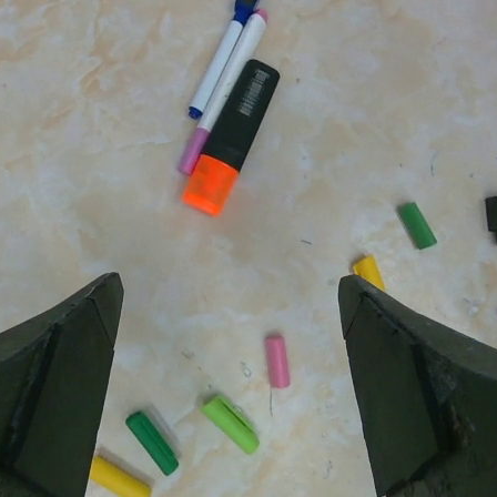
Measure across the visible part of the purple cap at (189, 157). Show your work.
Actual size: about 3.2 cm
Edge pixels: (183, 173), (202, 128)
Apparent size = sqrt((202 - 183)^2 + (173 - 128)^2) = 49 px
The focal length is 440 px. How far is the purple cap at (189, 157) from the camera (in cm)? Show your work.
Depth = focal length * actual size / apparent size = 440 * 3.2 / 49 = 28.7 cm
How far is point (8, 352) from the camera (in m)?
0.084
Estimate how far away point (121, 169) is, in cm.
28.7
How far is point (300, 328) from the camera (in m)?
0.281
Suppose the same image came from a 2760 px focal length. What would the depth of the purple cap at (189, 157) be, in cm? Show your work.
Depth = focal length * actual size / apparent size = 2760 * 3.2 / 49 = 180.2 cm
